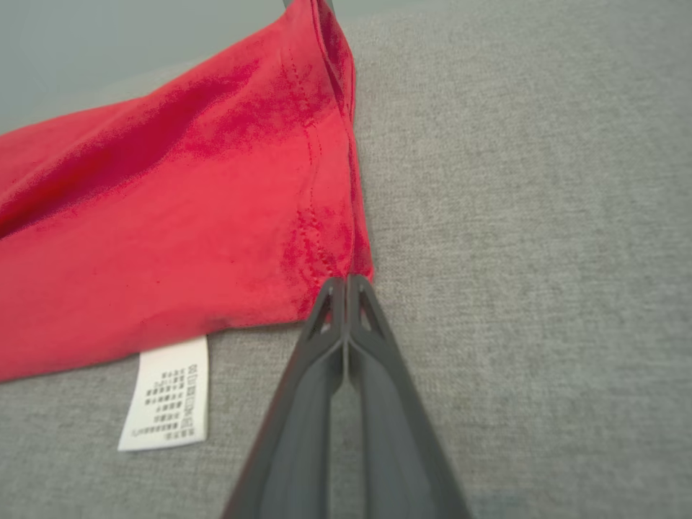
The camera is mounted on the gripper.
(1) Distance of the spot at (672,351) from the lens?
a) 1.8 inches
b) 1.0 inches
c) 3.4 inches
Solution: c) 3.4 inches
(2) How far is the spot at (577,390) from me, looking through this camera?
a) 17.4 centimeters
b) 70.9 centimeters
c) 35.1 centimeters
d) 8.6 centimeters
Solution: d) 8.6 centimeters
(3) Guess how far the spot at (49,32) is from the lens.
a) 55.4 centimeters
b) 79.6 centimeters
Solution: a) 55.4 centimeters
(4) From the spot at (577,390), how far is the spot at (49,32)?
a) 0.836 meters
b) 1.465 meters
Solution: a) 0.836 meters
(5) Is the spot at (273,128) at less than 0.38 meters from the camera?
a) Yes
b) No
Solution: a) Yes
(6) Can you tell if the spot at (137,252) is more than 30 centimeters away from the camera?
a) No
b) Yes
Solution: a) No
